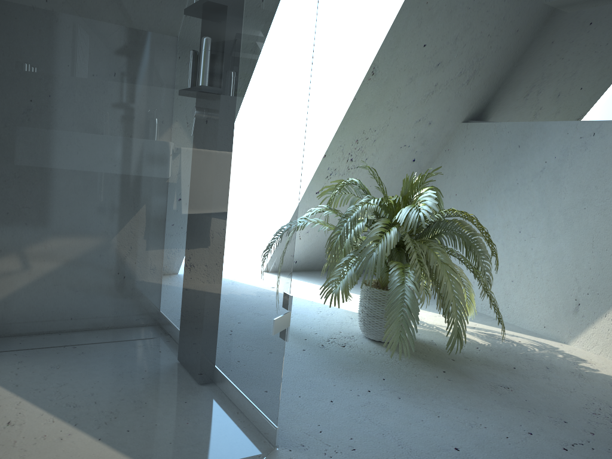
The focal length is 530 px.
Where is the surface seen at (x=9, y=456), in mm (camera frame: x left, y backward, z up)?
(404, -723, -309)

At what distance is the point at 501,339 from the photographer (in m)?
2.91

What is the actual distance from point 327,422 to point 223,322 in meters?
0.76

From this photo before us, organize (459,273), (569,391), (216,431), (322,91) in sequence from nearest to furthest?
(216,431) → (569,391) → (459,273) → (322,91)

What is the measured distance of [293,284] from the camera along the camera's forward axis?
3.73 m

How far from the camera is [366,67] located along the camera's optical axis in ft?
9.86

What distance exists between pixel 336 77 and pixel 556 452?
234 cm

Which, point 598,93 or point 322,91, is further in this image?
point 322,91

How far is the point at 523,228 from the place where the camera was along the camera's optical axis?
10.5 feet

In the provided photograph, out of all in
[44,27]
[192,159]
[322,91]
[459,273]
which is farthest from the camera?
[322,91]

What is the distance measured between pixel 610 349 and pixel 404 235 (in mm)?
1312

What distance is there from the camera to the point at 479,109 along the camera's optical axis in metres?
3.58

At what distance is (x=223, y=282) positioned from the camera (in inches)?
46.2

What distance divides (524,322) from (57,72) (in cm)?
306

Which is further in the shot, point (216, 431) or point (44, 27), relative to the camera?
point (216, 431)

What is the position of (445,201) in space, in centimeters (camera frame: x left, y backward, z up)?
(-98, -373, 20)

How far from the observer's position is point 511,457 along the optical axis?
5.45 feet

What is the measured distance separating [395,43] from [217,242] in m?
2.19

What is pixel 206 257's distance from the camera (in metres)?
1.10

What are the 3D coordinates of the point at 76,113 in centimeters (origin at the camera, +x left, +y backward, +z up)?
(32, -75, 16)

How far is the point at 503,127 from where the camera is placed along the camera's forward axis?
332 centimetres

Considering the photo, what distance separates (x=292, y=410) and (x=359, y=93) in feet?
6.35

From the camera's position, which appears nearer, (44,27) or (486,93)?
(44,27)
